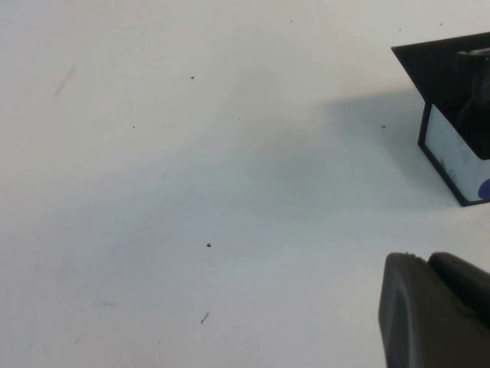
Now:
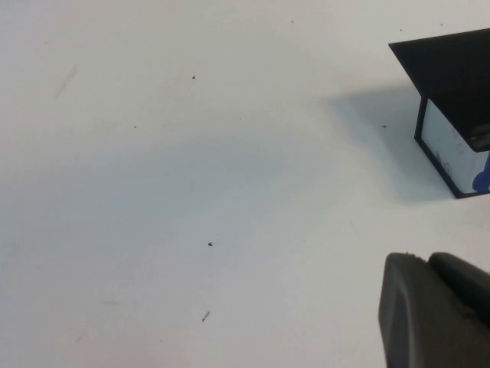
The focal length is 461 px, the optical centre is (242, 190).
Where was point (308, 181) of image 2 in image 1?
[309, 186]
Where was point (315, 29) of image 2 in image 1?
[317, 32]
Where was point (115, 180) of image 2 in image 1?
[112, 182]
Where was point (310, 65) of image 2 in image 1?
[311, 68]
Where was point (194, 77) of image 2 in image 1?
[192, 78]
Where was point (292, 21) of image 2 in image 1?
[293, 23]
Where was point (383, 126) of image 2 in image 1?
[385, 131]
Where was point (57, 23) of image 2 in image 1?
[55, 21]
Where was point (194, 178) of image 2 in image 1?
[192, 181]
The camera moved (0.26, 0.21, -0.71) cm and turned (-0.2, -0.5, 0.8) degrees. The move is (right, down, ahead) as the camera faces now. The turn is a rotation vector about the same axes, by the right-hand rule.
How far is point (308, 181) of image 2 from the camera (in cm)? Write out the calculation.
Same point in image 1: (309, 186)
Lens distortion: small
Without the rotation = (309, 186) rotated by (0.2, 0.5, -0.8) degrees = (313, 183)
Shift in x = 313 − 308 = 5 px, too small to triangulate
Depth ≈ 35.6 cm
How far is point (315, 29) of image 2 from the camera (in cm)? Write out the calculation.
Same point in image 1: (317, 32)
Lens distortion: small
Without the rotation = (317, 32) rotated by (0.2, 0.5, -0.8) degrees = (319, 29)
Shift in x = 319 − 315 = 4 px, too small to triangulate
Depth ≈ 53.3 cm
